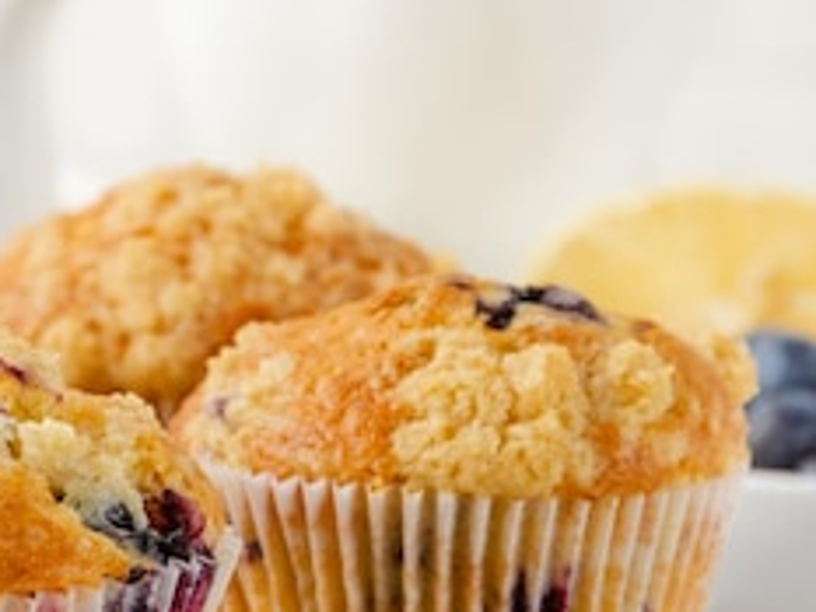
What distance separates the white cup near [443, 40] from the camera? 91.3 centimeters, roughly.
